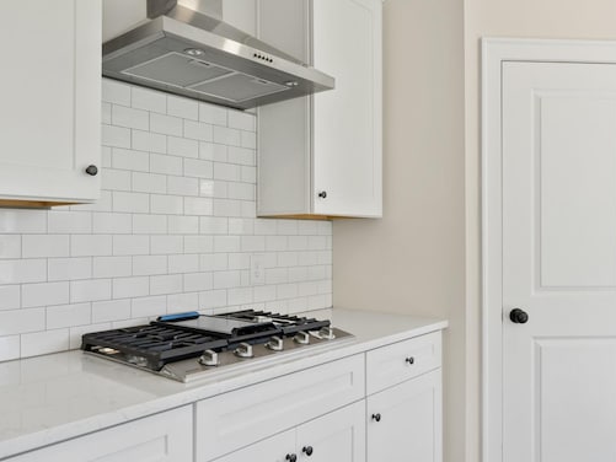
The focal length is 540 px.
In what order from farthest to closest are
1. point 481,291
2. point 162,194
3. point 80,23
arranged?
point 481,291 → point 162,194 → point 80,23

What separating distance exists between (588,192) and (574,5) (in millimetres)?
879

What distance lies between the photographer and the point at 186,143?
213 centimetres

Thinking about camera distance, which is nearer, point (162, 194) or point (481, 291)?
point (162, 194)

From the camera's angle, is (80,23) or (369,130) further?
(369,130)

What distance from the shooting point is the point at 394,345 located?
2116 millimetres

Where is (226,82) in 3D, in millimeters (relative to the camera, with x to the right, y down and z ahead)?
(-305, -555, 2010)

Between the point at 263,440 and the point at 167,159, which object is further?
the point at 167,159

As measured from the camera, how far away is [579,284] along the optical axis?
2520mm

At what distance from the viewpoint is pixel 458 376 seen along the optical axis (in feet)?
8.14

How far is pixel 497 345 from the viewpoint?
252 centimetres

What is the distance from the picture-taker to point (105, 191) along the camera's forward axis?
1.85 m

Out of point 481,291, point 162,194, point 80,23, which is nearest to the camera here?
point 80,23

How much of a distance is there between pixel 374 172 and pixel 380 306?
0.67 meters

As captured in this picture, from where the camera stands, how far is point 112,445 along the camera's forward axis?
1.15 m

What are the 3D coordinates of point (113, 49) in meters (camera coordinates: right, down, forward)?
(-0.60, -0.56, 1.66)

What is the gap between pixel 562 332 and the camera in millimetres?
2521

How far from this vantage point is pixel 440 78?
2553mm

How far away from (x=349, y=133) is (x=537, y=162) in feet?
2.94

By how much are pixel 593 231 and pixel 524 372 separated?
2.40 ft

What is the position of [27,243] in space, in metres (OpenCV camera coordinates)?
(-0.86, 0.04, 1.63)

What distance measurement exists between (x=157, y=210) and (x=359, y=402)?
1023mm

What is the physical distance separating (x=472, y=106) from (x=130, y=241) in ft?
5.42
